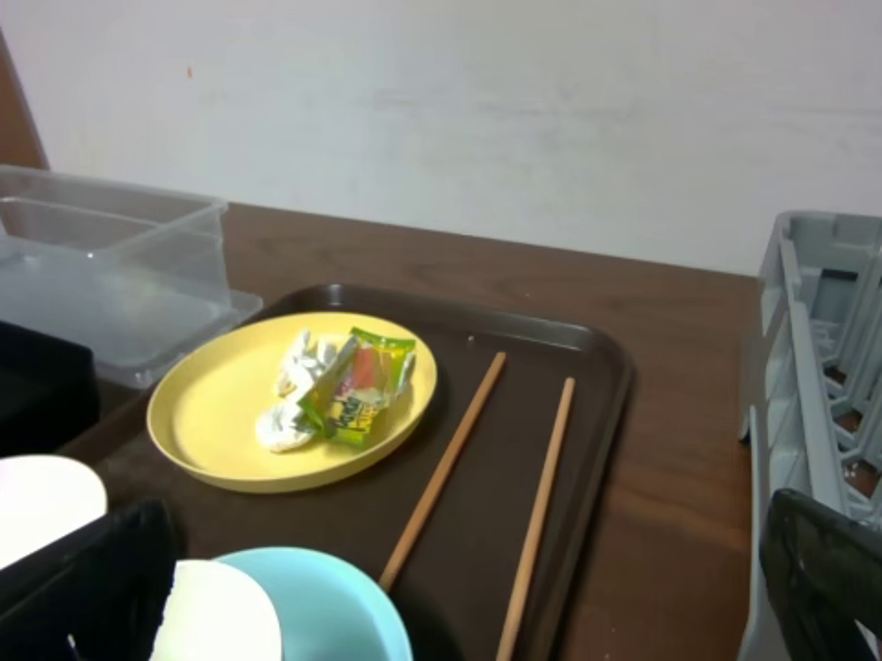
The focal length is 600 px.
Estimate the left/right move needed to align the gripper with the pale yellow plate at (214, 393).
Answer: 16.9 centimetres left.
How far apart are the fingertips and the thin wooden chopstick at (447, 461)?
Answer: Approx. 25.7 centimetres.
if the hand moves 40 centimetres straight ahead, does it still fall short of the pale yellow plate at (214, 393)
Return a boolean.
Answer: False
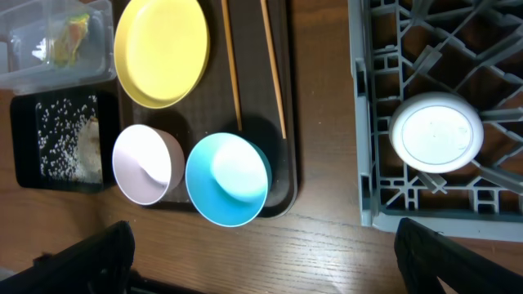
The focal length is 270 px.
Estimate the left/right move needed to align the gripper with the pale yellow plate at (162, 32).
Answer: 15.4 centimetres left.
How far apart are the fingertips and the thin wooden chopstick at (276, 90)?
Answer: Approx. 26.9 centimetres.
if the hand moves 20 centimetres straight ahead, does it still fall short of the pale yellow plate at (162, 32)
Return a boolean.
Answer: True
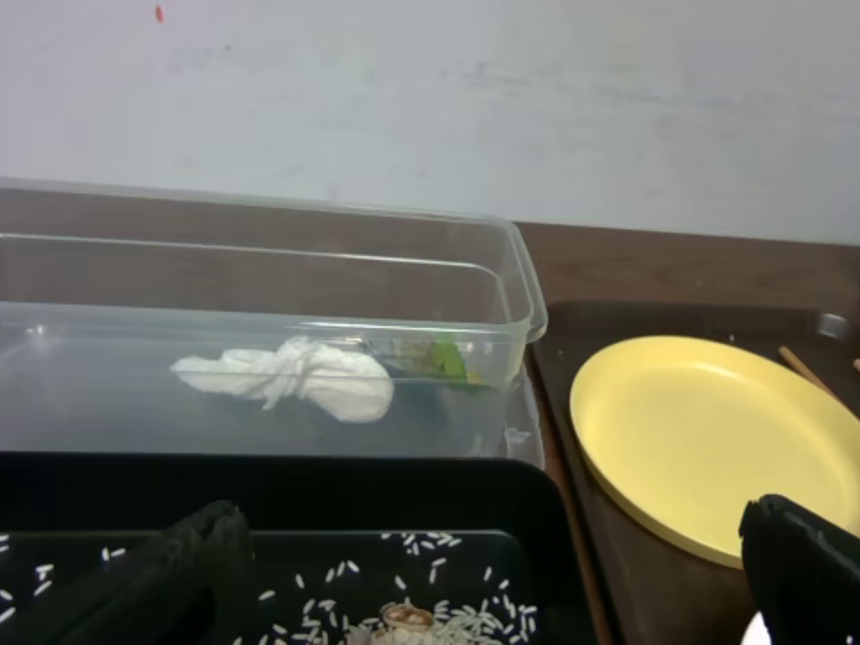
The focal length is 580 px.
Estimate the left/right move needed to align the gripper with the pale yellow plate at (710, 430).
Answer: 13.7 centimetres right.
